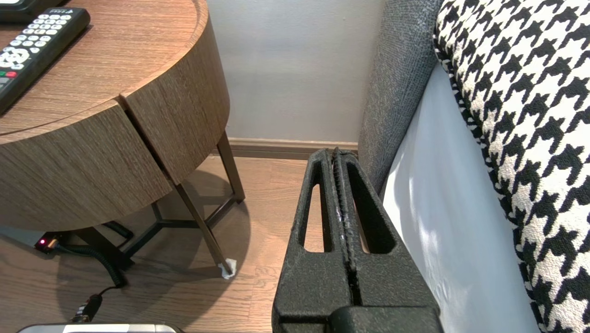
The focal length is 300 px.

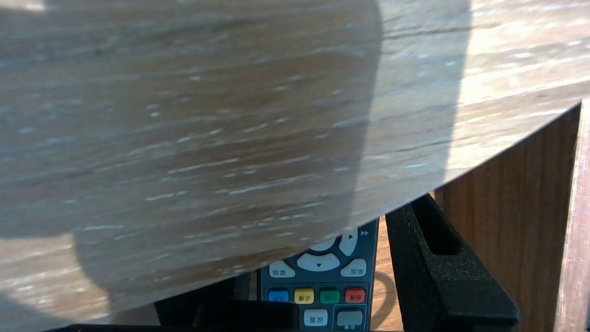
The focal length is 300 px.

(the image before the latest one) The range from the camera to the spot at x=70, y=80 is 0.292 m.
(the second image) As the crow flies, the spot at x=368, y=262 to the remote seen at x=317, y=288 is 0.022 m.
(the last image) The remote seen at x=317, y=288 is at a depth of 0.115 m.
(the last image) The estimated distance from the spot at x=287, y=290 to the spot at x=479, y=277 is 0.066 m.
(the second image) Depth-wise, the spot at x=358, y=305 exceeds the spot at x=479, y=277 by 0.045 m.
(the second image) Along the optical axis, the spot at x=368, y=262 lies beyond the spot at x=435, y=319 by 0.045 m.
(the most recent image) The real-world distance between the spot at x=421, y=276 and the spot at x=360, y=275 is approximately 0.039 m.
